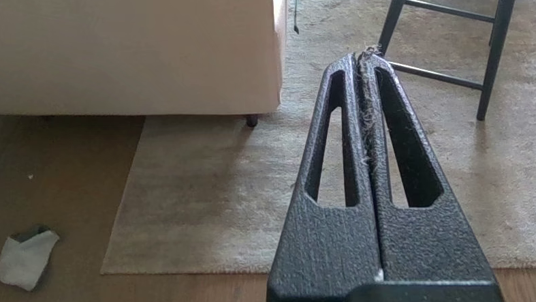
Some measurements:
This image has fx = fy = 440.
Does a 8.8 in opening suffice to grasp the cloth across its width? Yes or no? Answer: yes
